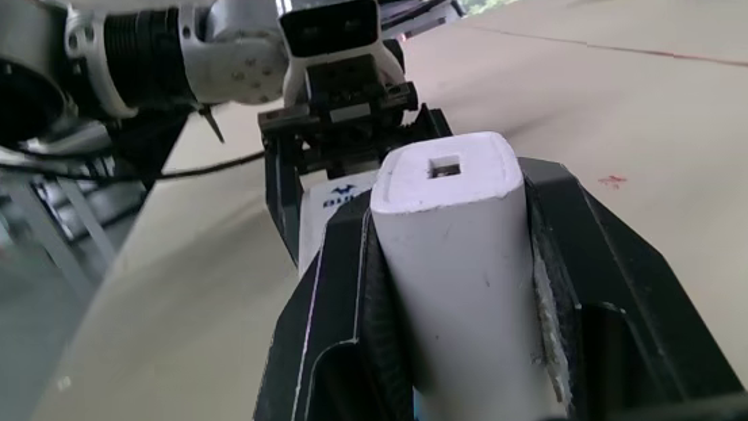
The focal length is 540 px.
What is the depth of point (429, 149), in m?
0.093
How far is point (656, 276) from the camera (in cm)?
6.4
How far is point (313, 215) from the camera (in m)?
0.188
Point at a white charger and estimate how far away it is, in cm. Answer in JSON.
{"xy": [457, 252], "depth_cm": 7.3}
